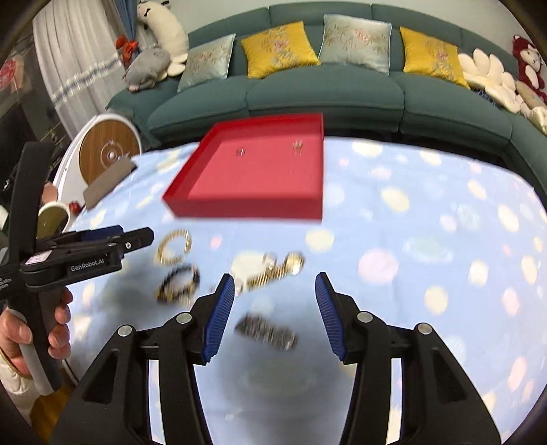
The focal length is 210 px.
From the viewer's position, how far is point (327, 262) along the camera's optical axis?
23.3cm

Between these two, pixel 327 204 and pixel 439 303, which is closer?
pixel 439 303

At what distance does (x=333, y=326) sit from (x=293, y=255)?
16.6cm

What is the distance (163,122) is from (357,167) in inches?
45.04

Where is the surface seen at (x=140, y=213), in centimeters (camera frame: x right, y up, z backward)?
(-26.5, 1.7, -35.9)

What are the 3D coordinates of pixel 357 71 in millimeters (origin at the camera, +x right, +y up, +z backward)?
(404, 727, -770)

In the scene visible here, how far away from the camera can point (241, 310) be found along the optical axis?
0.214 meters

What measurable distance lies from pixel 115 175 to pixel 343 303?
67.8 centimetres

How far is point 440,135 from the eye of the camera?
2.213 feet

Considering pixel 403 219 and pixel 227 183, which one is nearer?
pixel 403 219

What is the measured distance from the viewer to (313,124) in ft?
1.289

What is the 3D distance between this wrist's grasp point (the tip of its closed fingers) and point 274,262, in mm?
118

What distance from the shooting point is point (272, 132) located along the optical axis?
1.399 feet

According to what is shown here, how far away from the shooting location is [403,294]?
0.613ft

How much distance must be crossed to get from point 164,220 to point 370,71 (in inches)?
43.80

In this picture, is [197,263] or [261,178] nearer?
[197,263]

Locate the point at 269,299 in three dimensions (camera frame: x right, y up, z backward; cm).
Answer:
(-0.5, -8.4, -21.7)

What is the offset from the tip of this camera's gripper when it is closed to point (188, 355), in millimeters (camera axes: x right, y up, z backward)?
(-30, -9, 72)

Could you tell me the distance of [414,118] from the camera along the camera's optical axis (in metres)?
0.666

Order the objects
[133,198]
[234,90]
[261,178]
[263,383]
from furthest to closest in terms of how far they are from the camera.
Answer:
[234,90] > [133,198] > [261,178] > [263,383]

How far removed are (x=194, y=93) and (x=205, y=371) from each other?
1271 mm

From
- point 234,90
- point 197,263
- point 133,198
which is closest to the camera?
point 197,263

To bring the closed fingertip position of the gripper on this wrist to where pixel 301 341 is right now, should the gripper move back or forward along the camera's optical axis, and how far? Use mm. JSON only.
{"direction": "forward", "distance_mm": 52}

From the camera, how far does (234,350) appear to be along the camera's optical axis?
18.6cm

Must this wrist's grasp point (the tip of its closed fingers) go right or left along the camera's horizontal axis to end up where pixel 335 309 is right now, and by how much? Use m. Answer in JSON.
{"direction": "right", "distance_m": 0.025}

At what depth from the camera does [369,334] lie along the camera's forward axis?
0.208 ft

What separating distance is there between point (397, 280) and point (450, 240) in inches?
4.18
